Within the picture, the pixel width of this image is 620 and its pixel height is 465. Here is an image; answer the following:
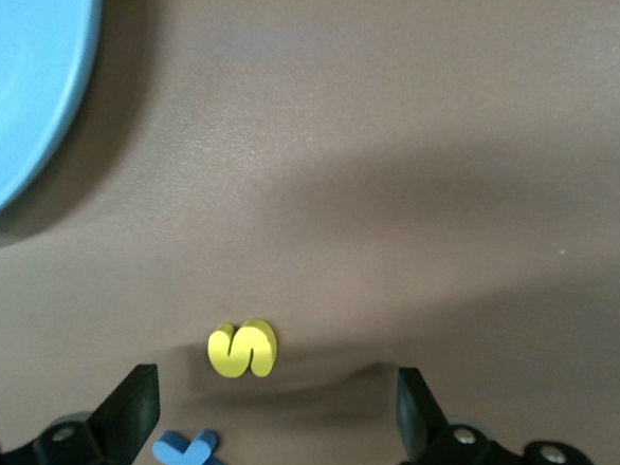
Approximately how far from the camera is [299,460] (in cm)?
16.4

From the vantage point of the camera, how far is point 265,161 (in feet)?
0.486

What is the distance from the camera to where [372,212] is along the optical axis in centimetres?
14.7

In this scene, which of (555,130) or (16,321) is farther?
(16,321)

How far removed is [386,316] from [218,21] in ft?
0.401

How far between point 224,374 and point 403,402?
0.065m

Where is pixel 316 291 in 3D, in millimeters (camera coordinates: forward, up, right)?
(153, -22, 3)

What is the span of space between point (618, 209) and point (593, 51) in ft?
0.174

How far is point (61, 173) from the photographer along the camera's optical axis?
15.7 cm

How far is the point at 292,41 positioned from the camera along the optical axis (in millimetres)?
141

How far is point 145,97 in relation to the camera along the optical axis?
0.490 feet

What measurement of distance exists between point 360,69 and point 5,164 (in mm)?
129

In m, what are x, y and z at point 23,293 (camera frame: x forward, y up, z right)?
(0.166, -0.025, -0.118)

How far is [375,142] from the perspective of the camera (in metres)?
0.143

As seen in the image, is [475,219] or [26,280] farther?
[26,280]

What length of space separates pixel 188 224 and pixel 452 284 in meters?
0.100

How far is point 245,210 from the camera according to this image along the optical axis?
0.152m

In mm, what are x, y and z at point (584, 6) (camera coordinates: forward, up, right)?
(130, 72, 88)

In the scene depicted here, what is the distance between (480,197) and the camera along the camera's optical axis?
14.2 centimetres

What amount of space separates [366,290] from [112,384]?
112 mm
